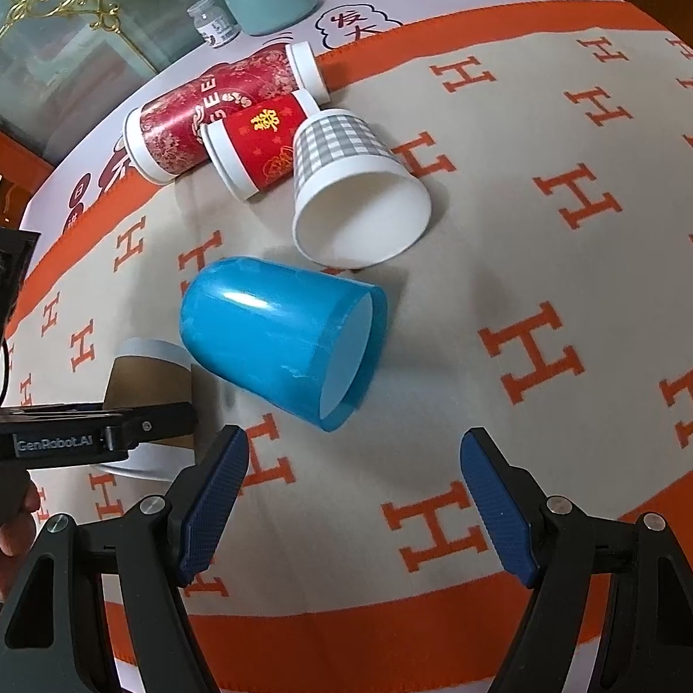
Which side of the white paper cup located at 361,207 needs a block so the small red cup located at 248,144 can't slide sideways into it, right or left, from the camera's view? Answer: Left
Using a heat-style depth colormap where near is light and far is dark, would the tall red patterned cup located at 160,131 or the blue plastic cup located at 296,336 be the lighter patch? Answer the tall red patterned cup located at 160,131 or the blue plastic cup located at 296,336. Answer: The blue plastic cup
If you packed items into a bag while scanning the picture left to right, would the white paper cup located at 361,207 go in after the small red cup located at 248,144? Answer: Yes
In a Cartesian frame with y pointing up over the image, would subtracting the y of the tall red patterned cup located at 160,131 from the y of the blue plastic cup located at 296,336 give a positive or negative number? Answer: Negative
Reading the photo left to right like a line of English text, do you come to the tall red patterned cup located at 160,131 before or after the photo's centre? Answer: Before
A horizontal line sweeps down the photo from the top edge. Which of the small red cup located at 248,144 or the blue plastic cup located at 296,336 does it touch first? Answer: The small red cup
